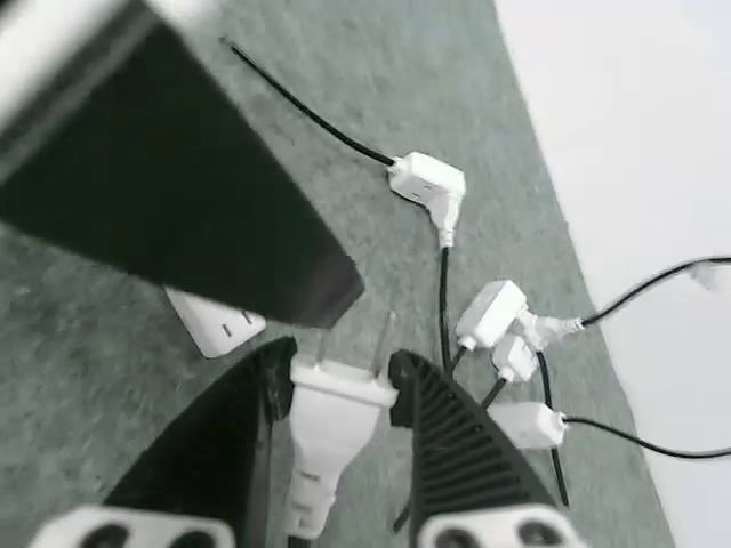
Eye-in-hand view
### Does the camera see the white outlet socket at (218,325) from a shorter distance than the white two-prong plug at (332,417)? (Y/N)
N

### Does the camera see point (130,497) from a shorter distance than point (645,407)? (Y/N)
Y

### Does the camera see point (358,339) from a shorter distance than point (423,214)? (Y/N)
Y

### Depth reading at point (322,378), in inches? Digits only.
4.6

